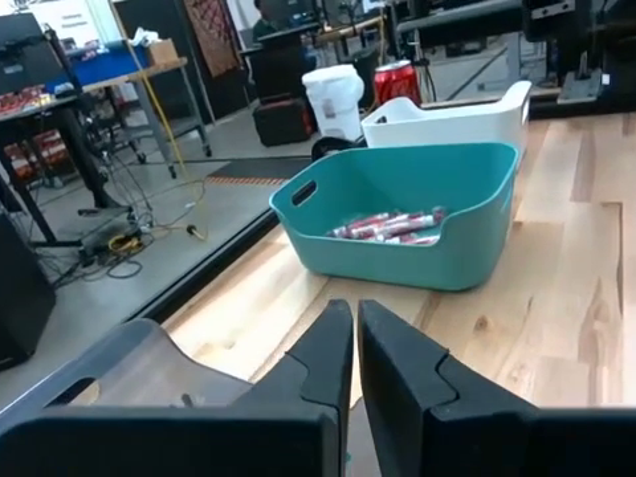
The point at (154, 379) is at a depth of 10.2 in.
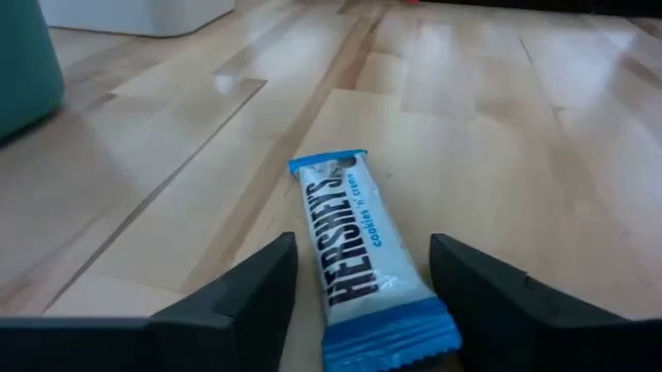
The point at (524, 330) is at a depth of 2.4 in.
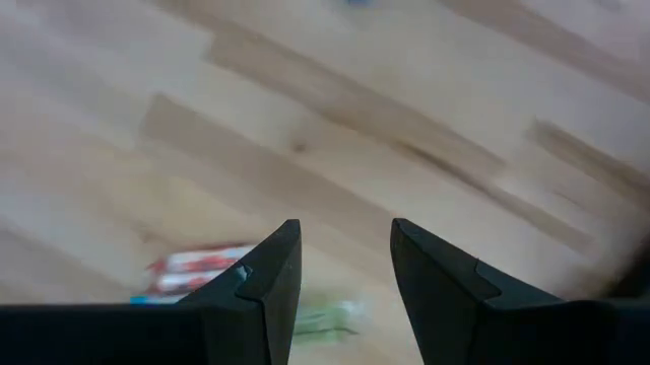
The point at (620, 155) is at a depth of 7.1 in.
